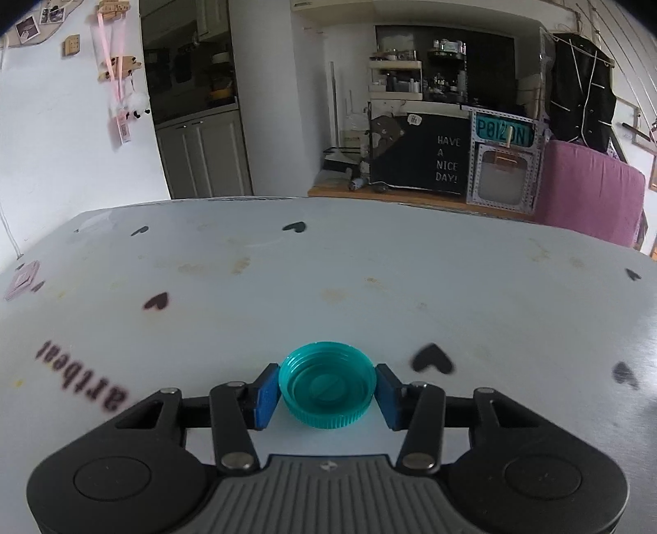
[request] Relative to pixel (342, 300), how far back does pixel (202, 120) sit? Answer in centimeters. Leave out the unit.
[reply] 156
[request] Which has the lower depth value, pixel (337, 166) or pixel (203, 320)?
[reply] pixel (203, 320)
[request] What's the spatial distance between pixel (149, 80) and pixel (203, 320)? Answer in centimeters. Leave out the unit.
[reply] 324
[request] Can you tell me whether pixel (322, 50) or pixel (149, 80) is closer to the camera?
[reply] pixel (322, 50)
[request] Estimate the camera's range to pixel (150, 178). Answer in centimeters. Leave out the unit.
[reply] 84
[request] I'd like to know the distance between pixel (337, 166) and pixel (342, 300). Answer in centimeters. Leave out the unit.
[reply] 199
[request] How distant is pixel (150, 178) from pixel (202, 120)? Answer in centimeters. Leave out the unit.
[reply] 133
